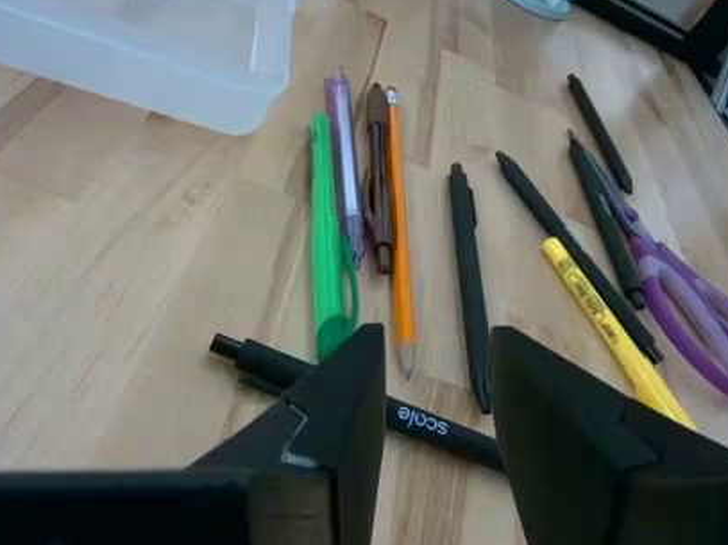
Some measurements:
[request] In which direction and by how much should the end effector translate sideways to align with the black pen located at 474,313?
[reply] Right: 2.8 cm
[request] In which direction and by how much should the end effector translate sideways to align with the green marker located at 331,249?
[reply] Left: 3.4 cm
[request] In which direction and by how much should the end effector translate sideways to align with the yellow marker located at 634,361?
[reply] Right: 11.1 cm
[request] depth of the green marker located at 331,249
[reply] Approximately 24.7 cm
